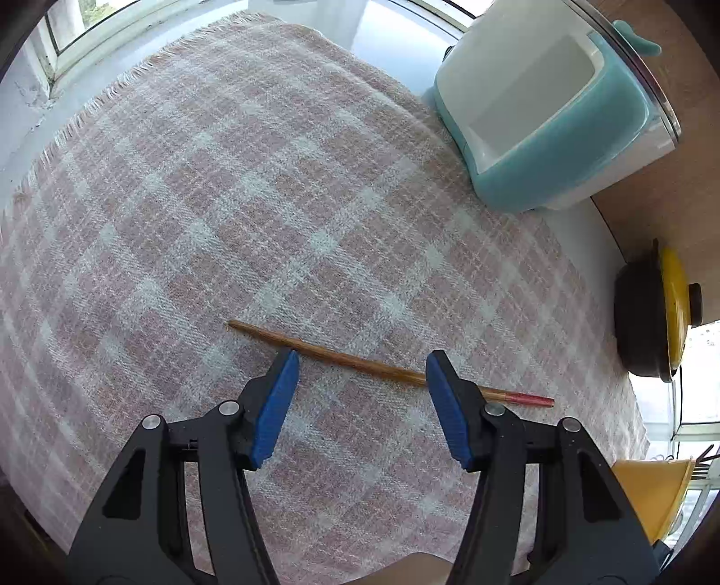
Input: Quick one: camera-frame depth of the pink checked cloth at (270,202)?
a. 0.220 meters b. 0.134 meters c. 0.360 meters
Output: b. 0.134 meters
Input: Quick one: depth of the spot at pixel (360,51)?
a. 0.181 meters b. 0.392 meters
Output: a. 0.181 meters
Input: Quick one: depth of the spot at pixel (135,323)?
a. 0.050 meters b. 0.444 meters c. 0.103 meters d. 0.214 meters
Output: c. 0.103 meters
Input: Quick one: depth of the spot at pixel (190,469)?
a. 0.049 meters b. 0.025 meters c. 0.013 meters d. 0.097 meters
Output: d. 0.097 meters
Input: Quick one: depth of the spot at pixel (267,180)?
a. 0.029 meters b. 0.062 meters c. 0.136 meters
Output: c. 0.136 meters
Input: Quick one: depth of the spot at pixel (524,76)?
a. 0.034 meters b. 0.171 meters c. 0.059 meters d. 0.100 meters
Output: d. 0.100 meters
